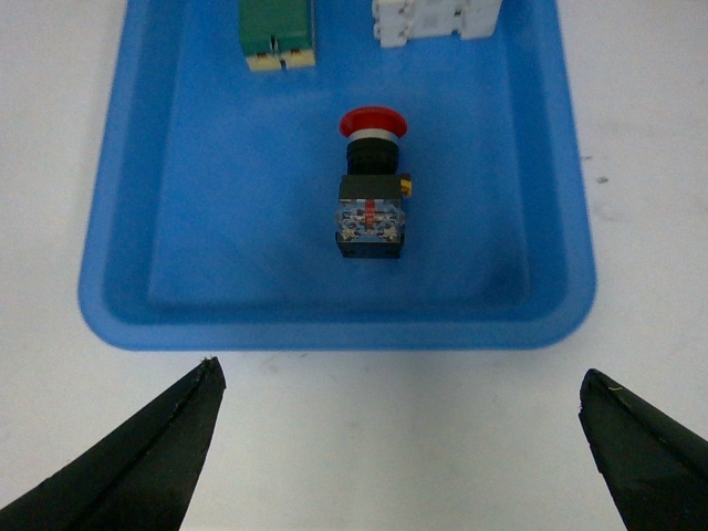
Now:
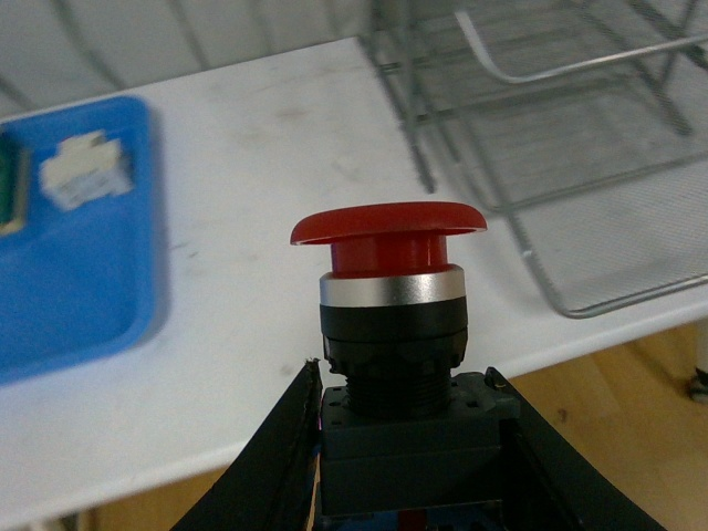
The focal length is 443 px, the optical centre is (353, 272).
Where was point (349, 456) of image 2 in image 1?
moved
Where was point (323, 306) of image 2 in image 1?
moved
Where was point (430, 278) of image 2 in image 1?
moved
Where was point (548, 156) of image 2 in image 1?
out of view
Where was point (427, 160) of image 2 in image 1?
out of view
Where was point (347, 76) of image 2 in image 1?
out of view
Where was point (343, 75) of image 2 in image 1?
out of view
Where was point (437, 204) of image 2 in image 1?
moved
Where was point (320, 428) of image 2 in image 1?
on the gripper
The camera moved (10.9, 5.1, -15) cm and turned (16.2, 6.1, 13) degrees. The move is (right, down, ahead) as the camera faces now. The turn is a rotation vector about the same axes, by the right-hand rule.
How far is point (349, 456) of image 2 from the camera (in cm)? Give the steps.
Match in image 1: it moved, so can't triangulate
Depth by eye ≈ 7.5 cm
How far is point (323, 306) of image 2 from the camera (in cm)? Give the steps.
Match in image 1: it moved, so can't triangulate
Depth by eye ≈ 8.5 cm
